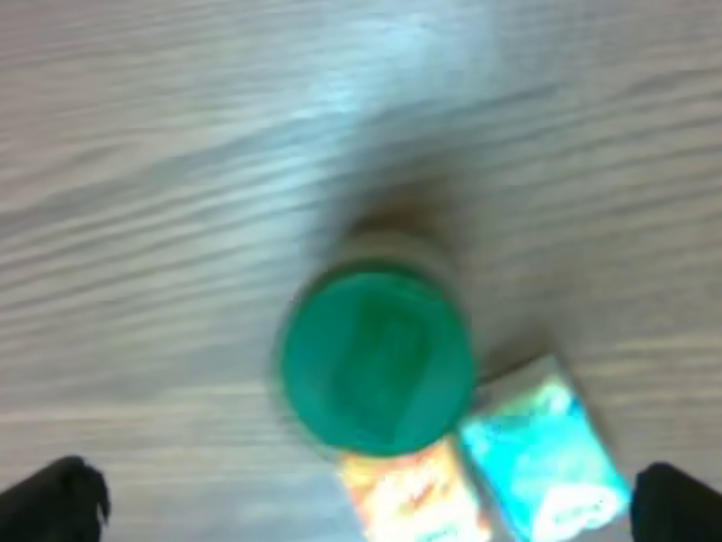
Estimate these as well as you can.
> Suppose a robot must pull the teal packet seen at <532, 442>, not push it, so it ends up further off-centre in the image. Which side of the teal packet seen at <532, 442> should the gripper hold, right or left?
Right
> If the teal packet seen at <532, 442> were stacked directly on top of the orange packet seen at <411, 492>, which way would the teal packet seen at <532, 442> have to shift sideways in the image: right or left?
Left
